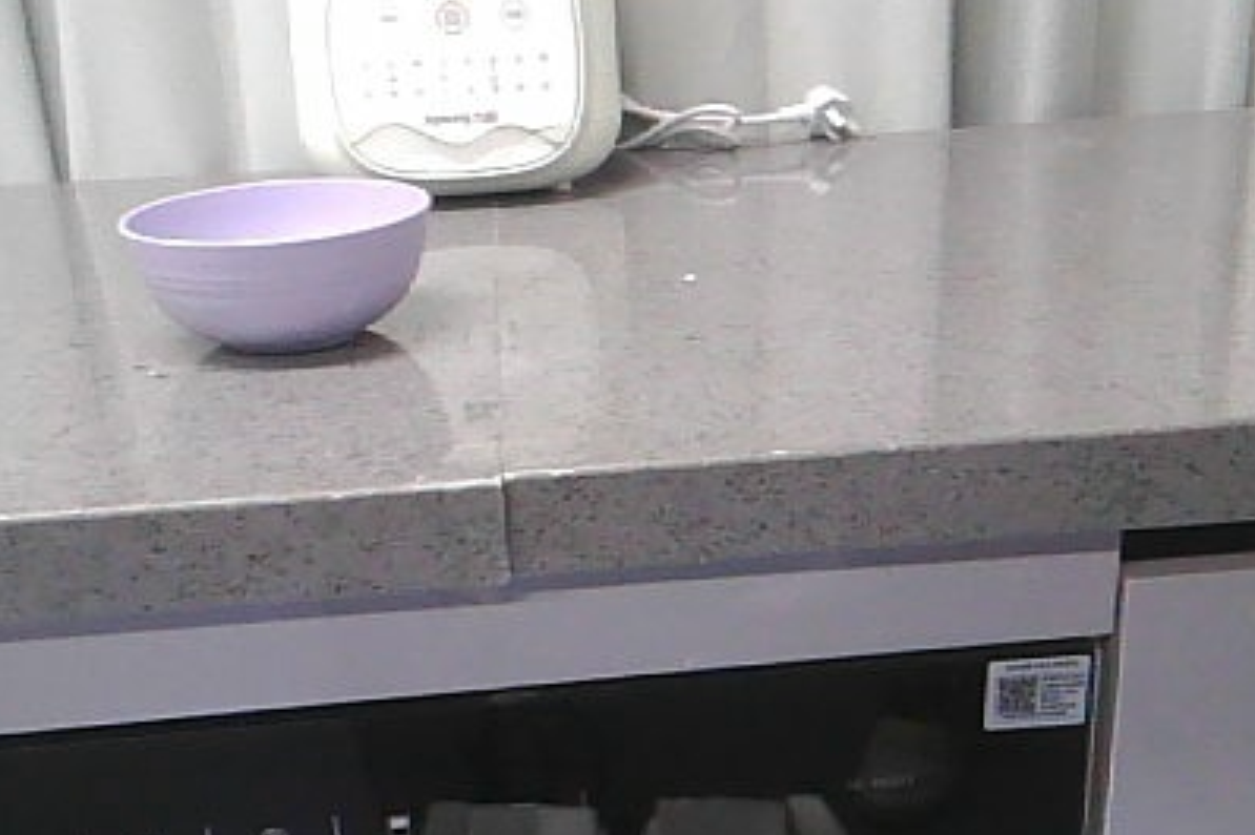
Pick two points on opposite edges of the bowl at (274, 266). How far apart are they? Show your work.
Physical size ≈ 11.5 cm
Edges: (143, 274), (420, 258)
Size in the image = √((420 - 143)² + (274 - 258)²) = 277 px
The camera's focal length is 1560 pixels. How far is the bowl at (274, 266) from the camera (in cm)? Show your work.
Depth = focal length × physical size / size in the image = 1560 × 11.5 / 277 = 64.8 cm
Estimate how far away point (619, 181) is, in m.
1.022
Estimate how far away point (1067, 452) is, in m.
0.552
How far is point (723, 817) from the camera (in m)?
0.112
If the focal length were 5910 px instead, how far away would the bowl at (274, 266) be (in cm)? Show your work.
Depth = focal length × physical size / size in the image = 5910 × 11.5 / 277 = 245.4 cm
